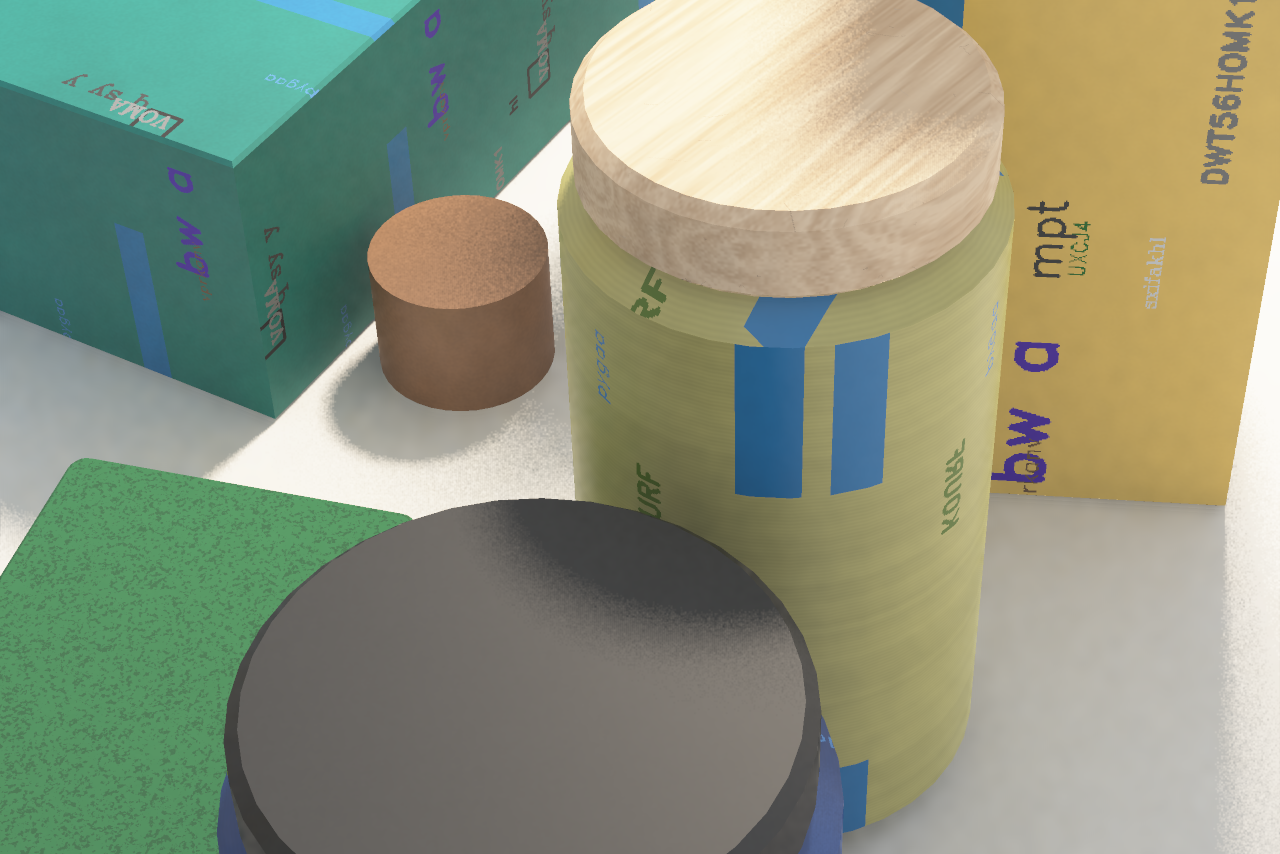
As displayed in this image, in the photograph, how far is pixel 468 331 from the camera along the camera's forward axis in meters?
0.499

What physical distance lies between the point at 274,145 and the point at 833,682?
156 mm

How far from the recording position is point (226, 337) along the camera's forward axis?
503mm

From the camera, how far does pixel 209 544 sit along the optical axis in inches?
17.82

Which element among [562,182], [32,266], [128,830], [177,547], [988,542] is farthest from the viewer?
[32,266]

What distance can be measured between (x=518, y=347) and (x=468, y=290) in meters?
0.016

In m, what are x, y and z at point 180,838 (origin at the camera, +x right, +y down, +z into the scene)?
(-0.072, 0.065, 0.405)

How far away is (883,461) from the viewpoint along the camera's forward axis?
1.214 ft

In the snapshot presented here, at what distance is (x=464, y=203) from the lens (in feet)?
1.701

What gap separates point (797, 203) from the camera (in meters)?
0.343

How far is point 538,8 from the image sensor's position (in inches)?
21.71

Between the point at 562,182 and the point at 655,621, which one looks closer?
the point at 655,621

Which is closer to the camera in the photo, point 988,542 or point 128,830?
point 128,830

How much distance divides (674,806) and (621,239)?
82 millimetres

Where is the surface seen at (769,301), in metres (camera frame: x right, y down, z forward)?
(0.018, -0.017, 0.352)

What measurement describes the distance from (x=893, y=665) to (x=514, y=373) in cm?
13.5

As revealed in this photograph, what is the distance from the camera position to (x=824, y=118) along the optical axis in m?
0.356
